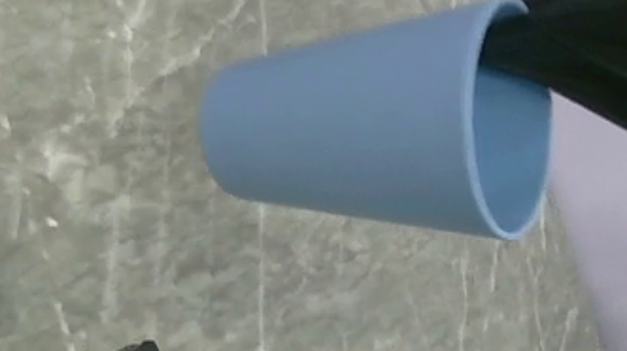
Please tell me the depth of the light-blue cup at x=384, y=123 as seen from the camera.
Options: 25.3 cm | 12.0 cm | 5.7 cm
25.3 cm
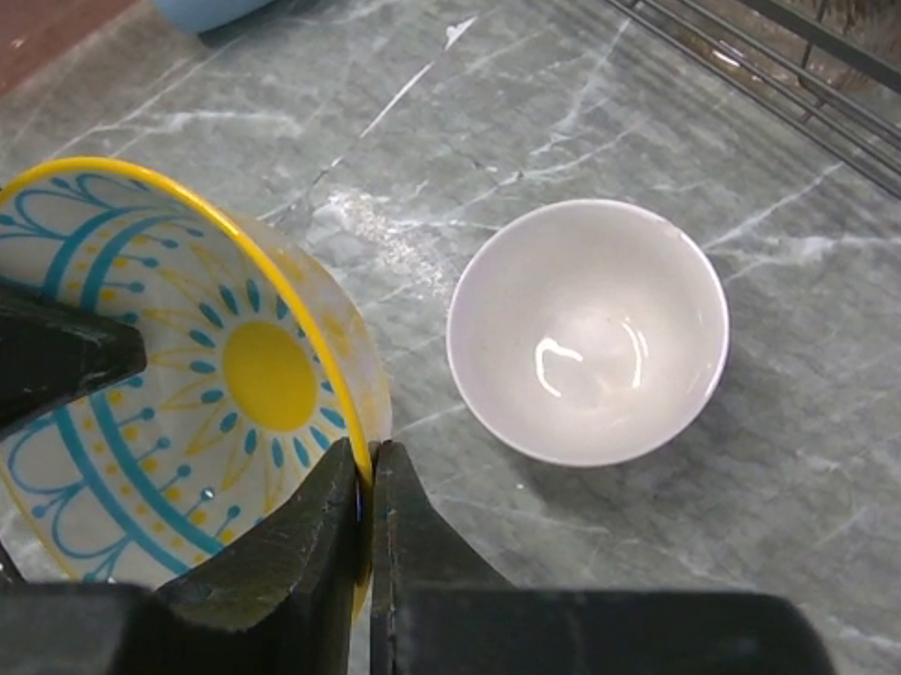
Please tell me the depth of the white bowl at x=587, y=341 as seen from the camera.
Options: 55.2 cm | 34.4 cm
34.4 cm
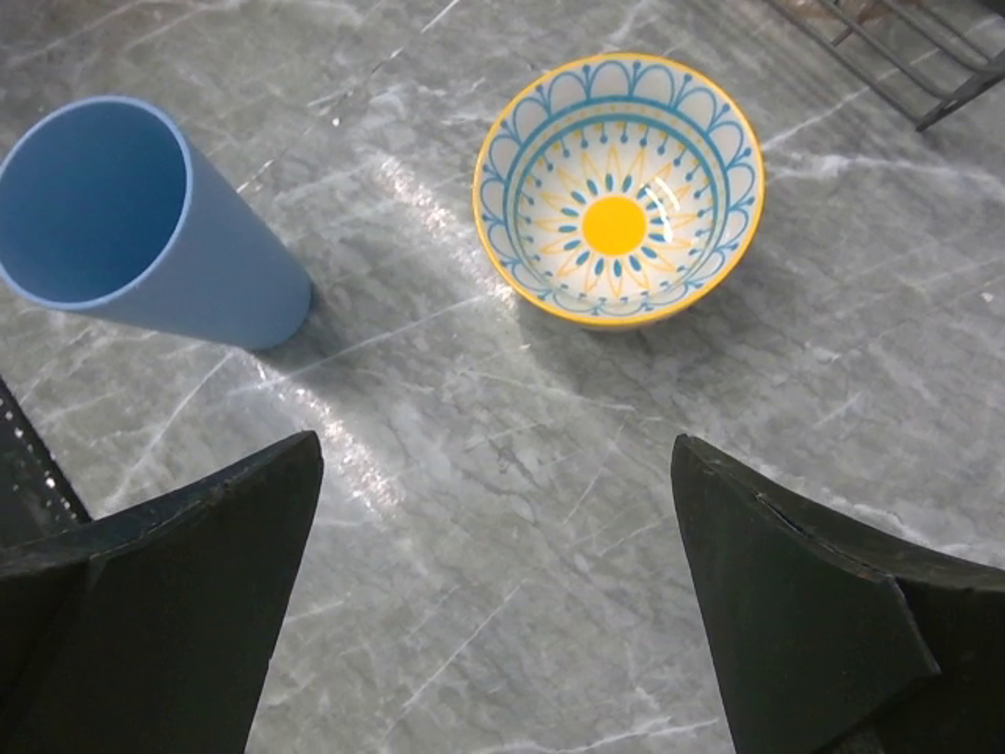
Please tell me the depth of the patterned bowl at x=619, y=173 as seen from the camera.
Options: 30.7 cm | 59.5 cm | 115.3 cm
30.7 cm
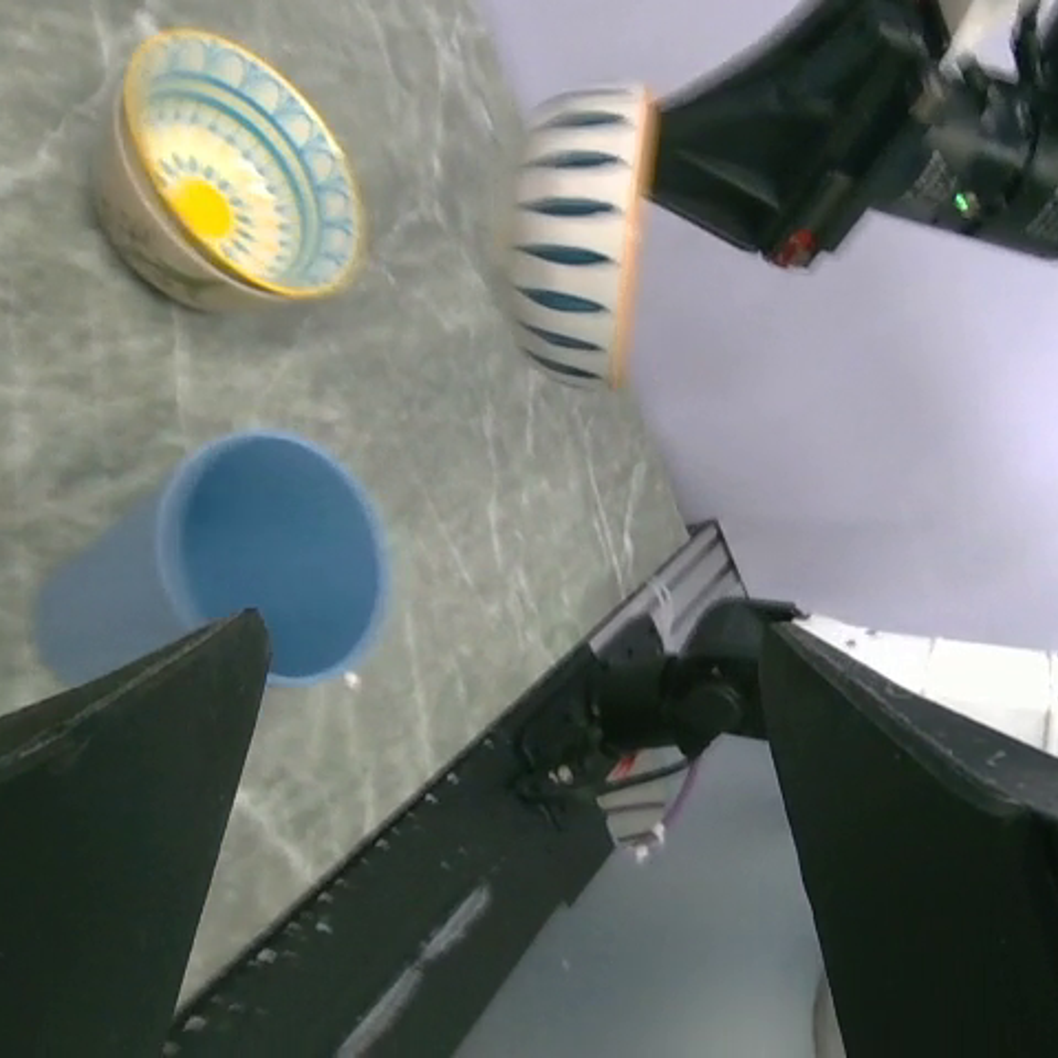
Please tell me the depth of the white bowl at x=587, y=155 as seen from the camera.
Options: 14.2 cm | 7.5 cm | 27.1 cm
27.1 cm
